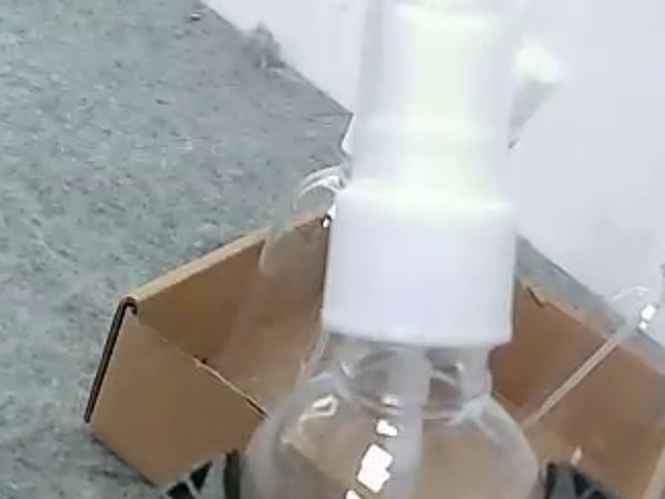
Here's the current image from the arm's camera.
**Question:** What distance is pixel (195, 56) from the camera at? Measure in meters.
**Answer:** 0.541 m

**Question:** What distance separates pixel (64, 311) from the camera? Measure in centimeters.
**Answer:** 32.6 cm

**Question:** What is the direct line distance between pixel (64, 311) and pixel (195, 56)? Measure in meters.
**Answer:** 0.253 m

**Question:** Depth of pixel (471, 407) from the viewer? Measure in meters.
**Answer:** 0.122 m

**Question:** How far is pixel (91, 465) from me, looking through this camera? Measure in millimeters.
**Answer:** 277 mm

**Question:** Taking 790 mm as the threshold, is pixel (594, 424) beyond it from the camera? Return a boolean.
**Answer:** false

